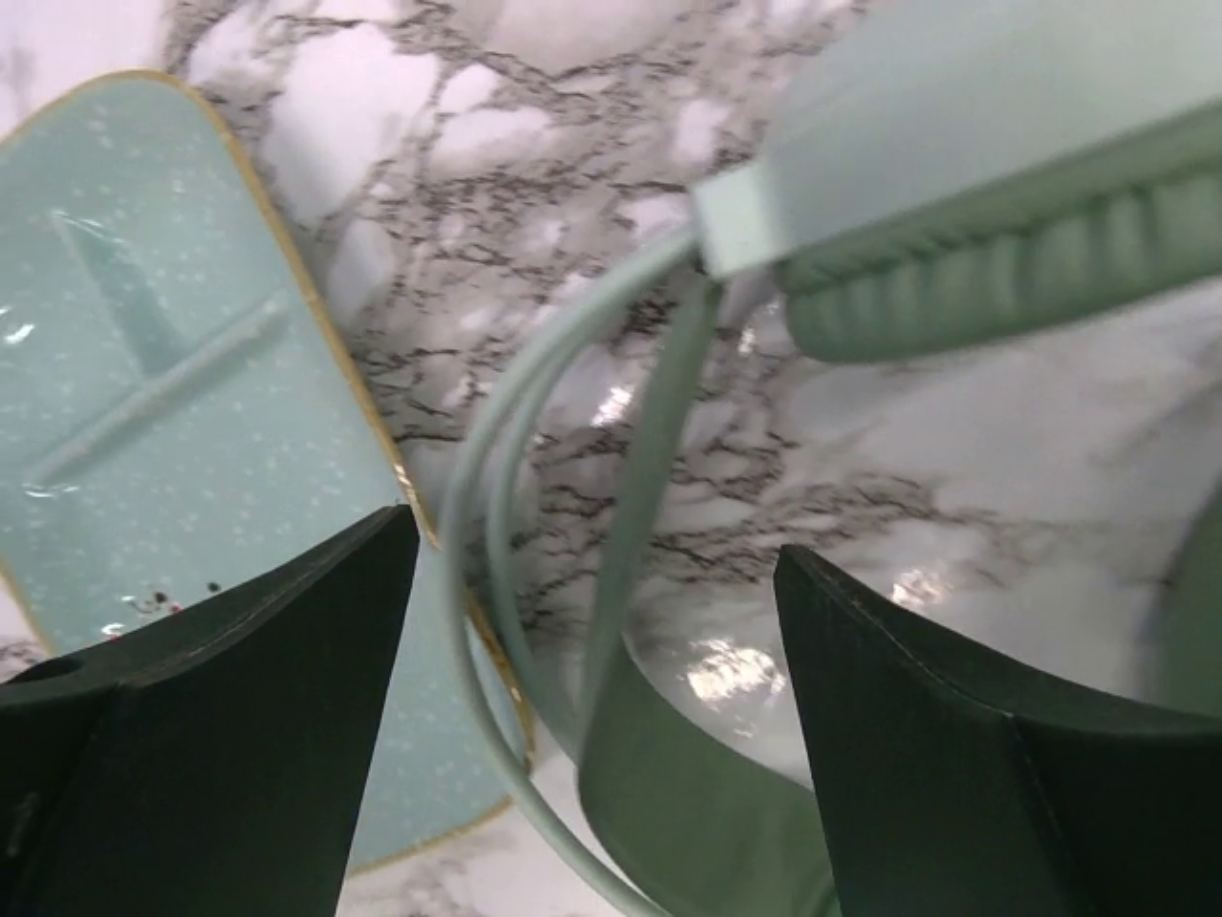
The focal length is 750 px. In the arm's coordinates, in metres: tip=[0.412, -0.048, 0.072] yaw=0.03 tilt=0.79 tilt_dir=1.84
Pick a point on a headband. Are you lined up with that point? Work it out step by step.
Headband: pixel (650, 497)
Spot straight below the gripper: (635, 518)
Gap right in the picture: about 0.004 m
Gap up in the picture: about 0.006 m
Picture right, in the arm's axes = (cos(yaw), sin(yaw)) = (cos(0.03), sin(0.03)) = (1.000, 0.030)
Picture up, in the arm's axes = (-sin(yaw), cos(yaw)) = (-0.030, 1.000)
Move = gap right * picture right + gap up * picture up = 0.004 * (1.000, 0.030) + 0.006 * (-0.030, 1.000) = (0.004, 0.006) m
Target = tip + move = (0.412, -0.048) + (0.004, 0.006) = (0.416, -0.042) m
Distance to move = sqrt(0.004^2 + 0.006^2) = 0.007 m
Lined up (within 0.02 m)? 0.007 < 0.02, so yes
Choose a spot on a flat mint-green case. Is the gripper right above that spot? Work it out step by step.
Flat mint-green case: pixel (153, 381)
Spot straight below the gripper: (635, 518)
Gap right in the picture: about -0.138 m
Gap up in the picture: about 0.037 m
Picture right, in the arm's axes = (cos(yaw), sin(yaw)) = (cos(0.03), sin(0.03)) = (1.000, 0.030)
Picture up, in the arm's axes = (-sin(yaw), cos(yaw)) = (-0.030, 1.000)
Move = gap right * picture right + gap up * picture up = -0.138 * (1.000, 0.030) + 0.037 * (-0.030, 1.000) = (-0.139, 0.033) m
Target = tip + move = (0.412, -0.048) + (-0.139, 0.033) = (0.273, -0.015) m
Distance to move = sqrt((-0.139)^2 + 0.033^2) = 0.143 m
Lined up (within 0.02 m)? 0.143 >= 0.02, so no
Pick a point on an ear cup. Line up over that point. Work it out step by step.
Ear cup: pixel (993, 190)
Spot straight below the gripper: (635, 518)
Gap right in the picture: about 0.064 m
Gap up in the picture: about 0.058 m
Picture right, in the arm's axes = (cos(yaw), sin(yaw)) = (cos(0.03), sin(0.03)) = (1.000, 0.030)
Picture up, in the arm's axes = (-sin(yaw), cos(yaw)) = (-0.030, 1.000)
Move = gap right * picture right + gap up * picture up = 0.064 * (1.000, 0.030) + 0.058 * (-0.030, 1.000) = (0.062, 0.060) m
Target = tip + move = (0.412, -0.048) + (0.062, 0.060) = (0.474, 0.012) m
Distance to move = sqrt(0.062^2 + 0.060^2) = 0.086 m
Already lined up (within 0.02 m)? 0.086 >= 0.02, so no
